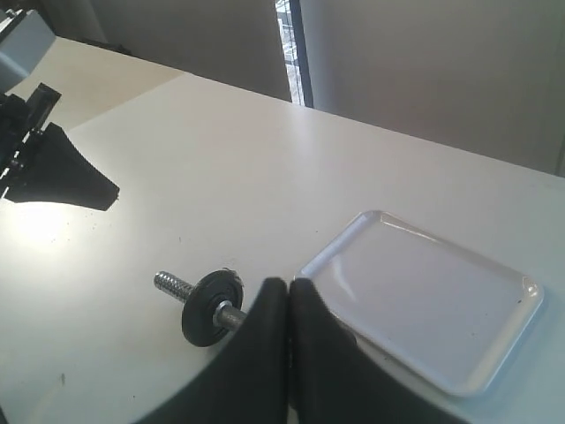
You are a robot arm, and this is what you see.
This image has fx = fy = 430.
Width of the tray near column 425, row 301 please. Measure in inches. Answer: 10.2 inches
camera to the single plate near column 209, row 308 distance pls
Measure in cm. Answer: 51.1 centimetres
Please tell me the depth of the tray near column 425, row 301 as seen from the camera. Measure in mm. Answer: 541 millimetres
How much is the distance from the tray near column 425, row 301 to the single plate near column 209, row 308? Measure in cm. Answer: 26.3 centimetres
